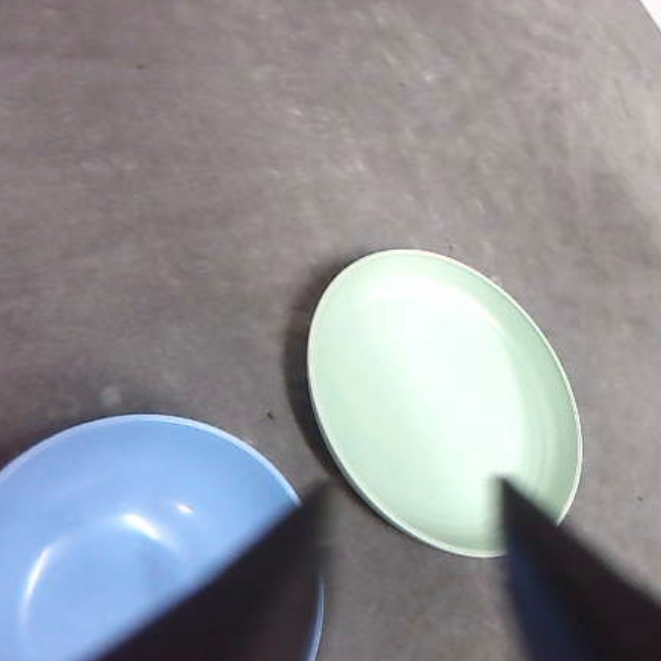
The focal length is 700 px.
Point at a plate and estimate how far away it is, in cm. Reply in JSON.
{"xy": [436, 392], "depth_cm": 43.9}
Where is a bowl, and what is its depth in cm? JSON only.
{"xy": [99, 560], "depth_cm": 29.4}
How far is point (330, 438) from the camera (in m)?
0.359
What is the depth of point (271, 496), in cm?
31.2
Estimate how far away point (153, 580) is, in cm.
30.3
